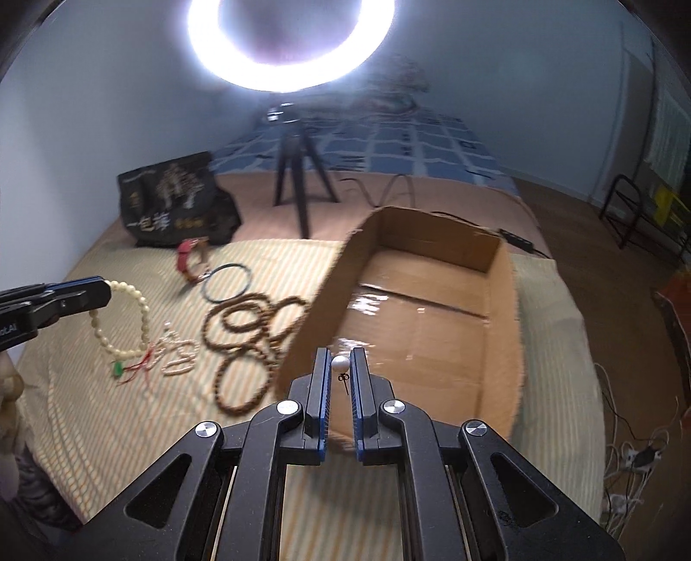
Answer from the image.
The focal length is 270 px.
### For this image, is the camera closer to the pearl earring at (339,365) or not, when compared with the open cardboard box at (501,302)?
Yes.

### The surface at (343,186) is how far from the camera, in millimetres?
498 millimetres.

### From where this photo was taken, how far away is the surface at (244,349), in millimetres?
257 millimetres.

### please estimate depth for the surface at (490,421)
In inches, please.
6.5 inches.

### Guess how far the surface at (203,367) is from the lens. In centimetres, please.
24.3 centimetres.

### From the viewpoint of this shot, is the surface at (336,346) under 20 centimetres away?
No.

